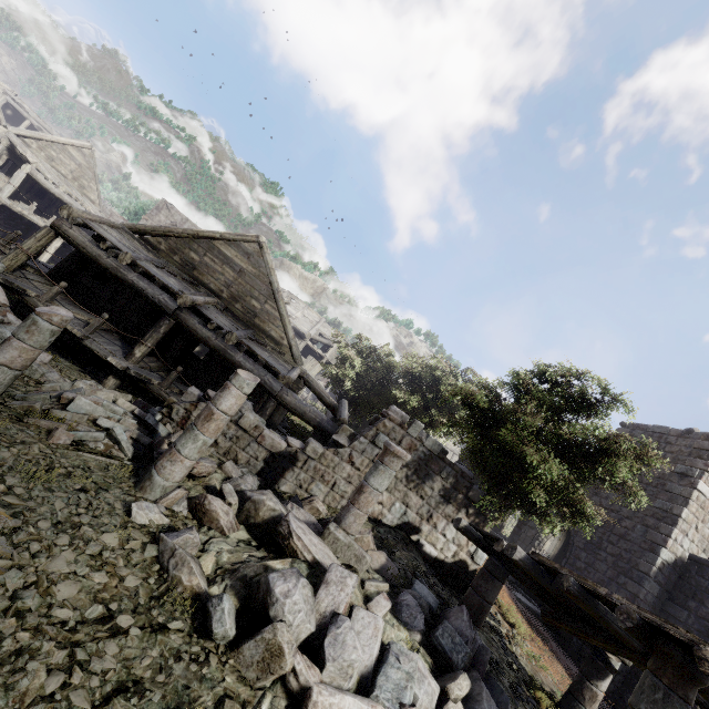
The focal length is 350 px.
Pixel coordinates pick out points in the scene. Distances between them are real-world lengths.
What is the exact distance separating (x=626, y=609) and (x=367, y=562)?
387 centimetres

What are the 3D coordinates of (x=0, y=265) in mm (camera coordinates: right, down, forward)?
(-8900, -2242, 8914)

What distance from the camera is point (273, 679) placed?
13.5 ft

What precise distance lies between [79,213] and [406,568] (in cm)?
1399

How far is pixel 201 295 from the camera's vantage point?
12875 millimetres

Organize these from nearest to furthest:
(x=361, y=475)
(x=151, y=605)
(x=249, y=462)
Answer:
(x=151, y=605)
(x=249, y=462)
(x=361, y=475)

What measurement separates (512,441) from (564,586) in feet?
12.8

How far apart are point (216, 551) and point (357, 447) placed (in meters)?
4.88

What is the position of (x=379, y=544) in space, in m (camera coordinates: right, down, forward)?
(0.61, 4.62, 8.62)

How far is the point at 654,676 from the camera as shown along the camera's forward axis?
15.0 ft

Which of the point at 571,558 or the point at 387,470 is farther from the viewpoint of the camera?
the point at 571,558

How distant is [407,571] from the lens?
8031mm

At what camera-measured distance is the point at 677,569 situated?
13.0 metres

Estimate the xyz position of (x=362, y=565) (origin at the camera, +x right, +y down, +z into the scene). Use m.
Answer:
(0.15, 3.81, 6.40)

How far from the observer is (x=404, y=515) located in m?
10.1

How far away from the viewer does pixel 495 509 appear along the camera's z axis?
10.5 meters

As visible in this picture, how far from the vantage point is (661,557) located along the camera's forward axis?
1291 cm

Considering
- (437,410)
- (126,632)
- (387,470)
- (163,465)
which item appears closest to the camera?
(126,632)

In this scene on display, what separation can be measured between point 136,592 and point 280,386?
7.57m

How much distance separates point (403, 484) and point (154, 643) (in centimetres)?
719

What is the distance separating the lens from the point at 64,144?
23.5 m

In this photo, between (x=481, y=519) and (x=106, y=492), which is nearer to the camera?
(x=106, y=492)

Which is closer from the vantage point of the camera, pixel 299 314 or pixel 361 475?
pixel 361 475
